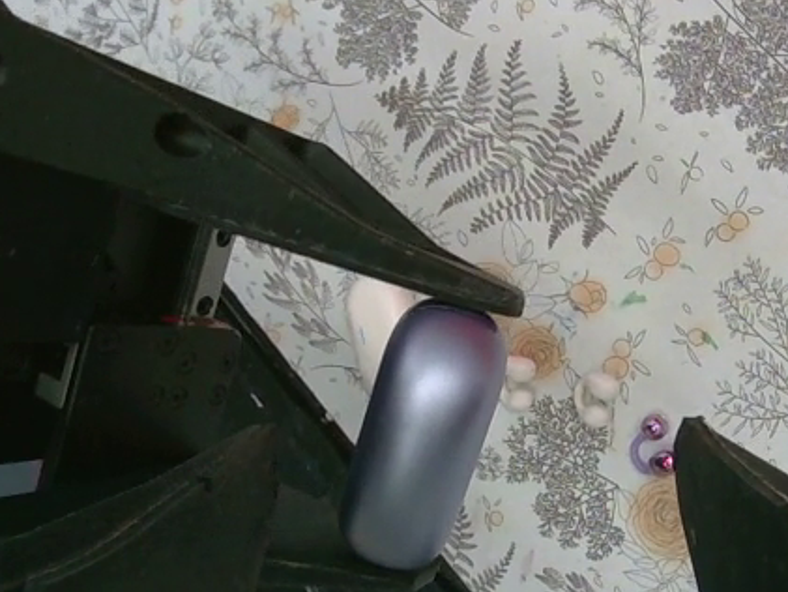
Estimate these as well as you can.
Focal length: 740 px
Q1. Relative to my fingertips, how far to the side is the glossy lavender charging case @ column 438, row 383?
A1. I need to move sideways to line up with the glossy lavender charging case, and the move is 0.8 cm left.

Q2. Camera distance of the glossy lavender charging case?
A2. The range from the camera to the glossy lavender charging case is 15.7 cm.

